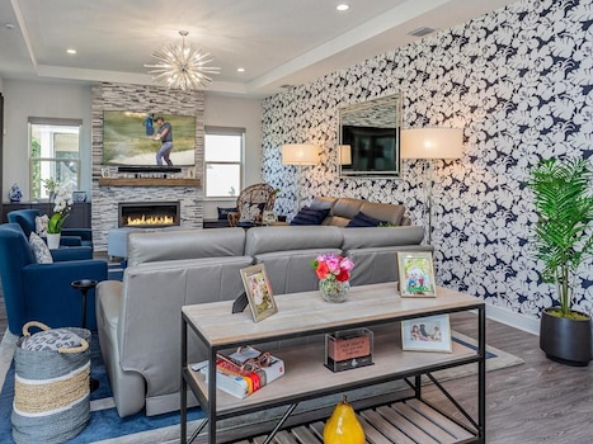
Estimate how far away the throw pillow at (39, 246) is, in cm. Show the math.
Edges: (33, 232), (46, 263)
Physical span ≈ 29.1 cm
Span in the image = √((46 - 33)² + (263 - 232)²) = 34 px
Focal length ≈ 430 px
Distance from the camera = focal length · physical span / span in the image = 430 · 29.1 / 34 = 368.0 cm
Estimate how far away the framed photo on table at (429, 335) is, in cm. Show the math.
Edges: (400, 333), (451, 333)
Physical span ≈ 25.4 cm
Span in the image = 451 - 400 = 51 px
Distance from the camera = focal length · physical span / span in the image = 430 · 25.4 / 51 = 214.2 cm
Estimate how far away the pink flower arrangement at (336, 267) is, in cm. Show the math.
Edges: (313, 266), (354, 266)
Physical span ≈ 19.7 cm
Span in the image = 354 - 313 = 41 px
Distance from the camera = focal length · physical span / span in the image = 430 · 19.7 / 41 = 206.6 cm
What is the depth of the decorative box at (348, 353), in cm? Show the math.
Edges: (324, 350), (372, 350)
Physical span ≈ 22.1 cm
Span in the image = 372 - 324 = 48 px
Distance from the camera = focal length · physical span / span in the image = 430 · 22.1 / 48 = 198.0 cm
